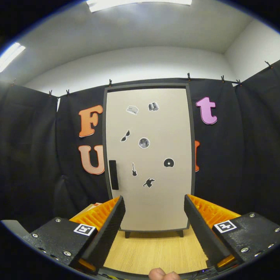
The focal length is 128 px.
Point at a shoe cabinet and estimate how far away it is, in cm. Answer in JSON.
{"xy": [148, 159], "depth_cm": 47.4}
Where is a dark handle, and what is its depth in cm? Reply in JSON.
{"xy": [114, 174], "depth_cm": 46.9}
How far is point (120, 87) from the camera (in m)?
0.46
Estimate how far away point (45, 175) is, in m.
0.80
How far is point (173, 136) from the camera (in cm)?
47.0
